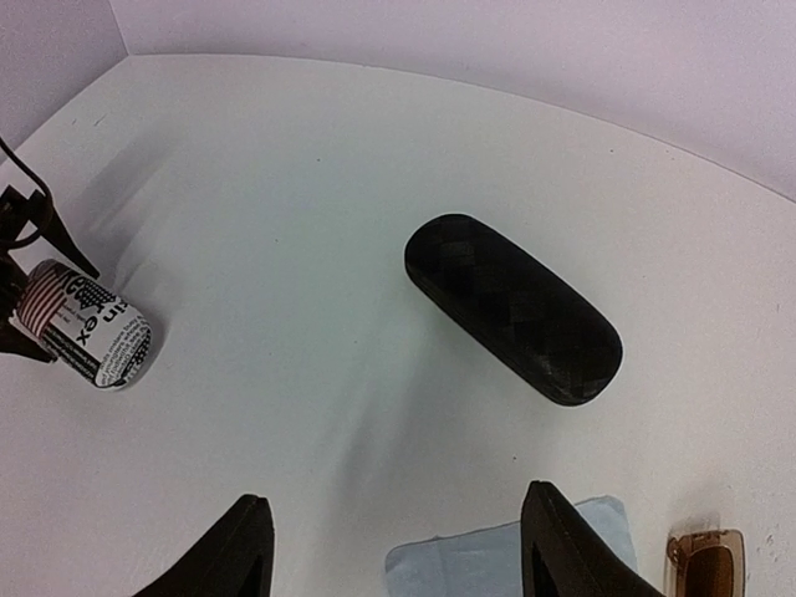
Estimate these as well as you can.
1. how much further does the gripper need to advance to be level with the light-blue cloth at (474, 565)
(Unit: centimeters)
5.2 cm.
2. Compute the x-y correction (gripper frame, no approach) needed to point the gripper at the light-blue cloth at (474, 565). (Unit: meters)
0.047 m to the right, then 0.128 m down.
